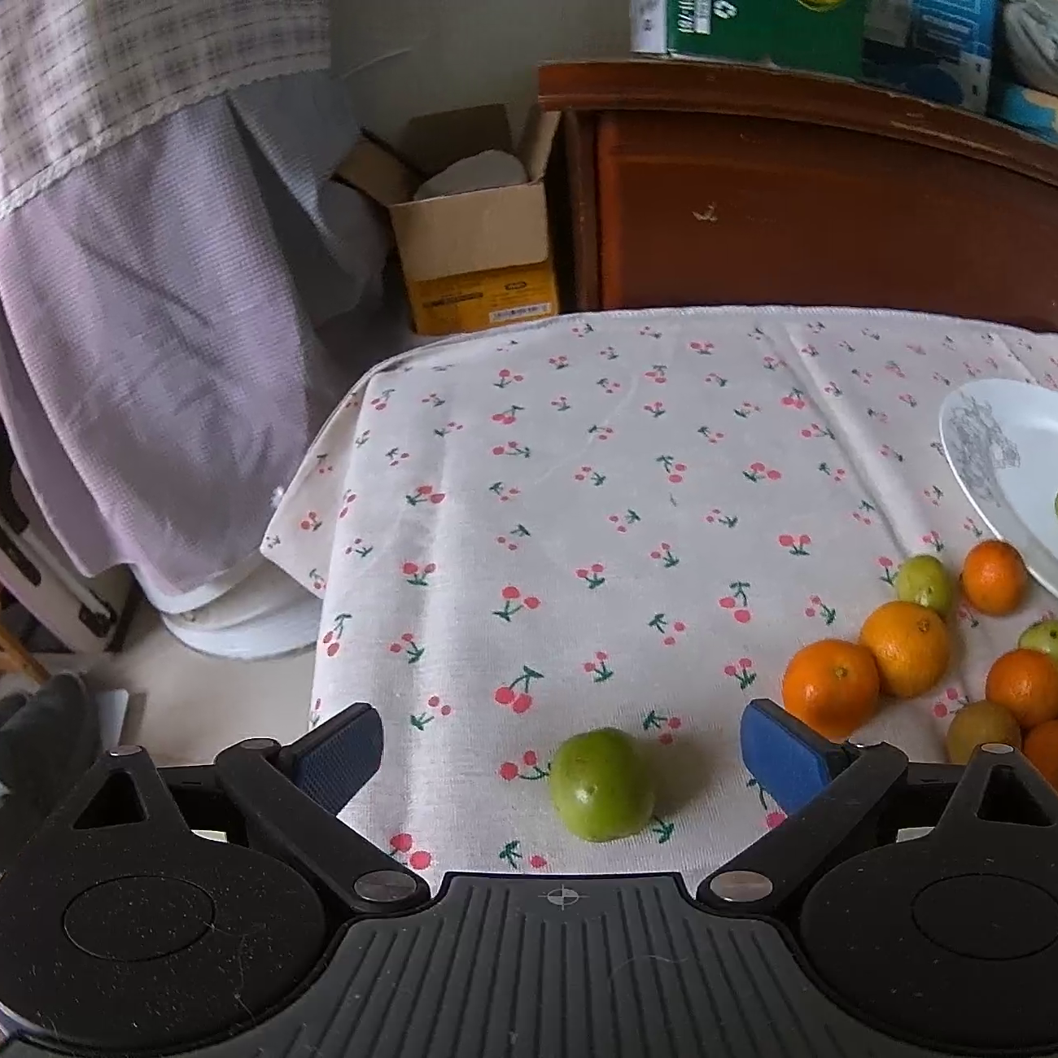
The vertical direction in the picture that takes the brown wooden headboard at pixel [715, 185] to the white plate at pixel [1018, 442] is down.
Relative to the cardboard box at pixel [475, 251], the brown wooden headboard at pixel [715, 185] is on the right in the image.
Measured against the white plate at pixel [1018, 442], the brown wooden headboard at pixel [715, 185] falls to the left in the image.
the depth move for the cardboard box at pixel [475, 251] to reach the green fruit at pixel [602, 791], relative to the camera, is closer
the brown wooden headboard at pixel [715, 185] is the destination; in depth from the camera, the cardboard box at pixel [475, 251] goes closer
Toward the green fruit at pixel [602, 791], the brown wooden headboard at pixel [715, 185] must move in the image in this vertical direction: down.
